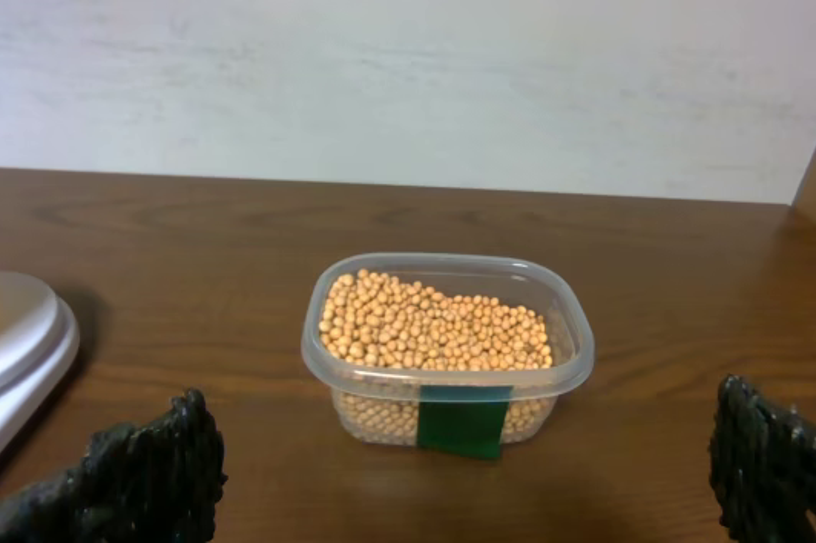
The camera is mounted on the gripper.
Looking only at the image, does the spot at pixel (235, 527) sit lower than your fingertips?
Yes.

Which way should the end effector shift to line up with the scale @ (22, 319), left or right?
left

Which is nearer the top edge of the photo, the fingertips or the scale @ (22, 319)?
The scale @ (22, 319).

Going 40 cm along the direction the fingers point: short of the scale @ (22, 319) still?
No.

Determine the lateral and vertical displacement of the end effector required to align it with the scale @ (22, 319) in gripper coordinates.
Left: 25.9 cm; down: 8.1 cm.

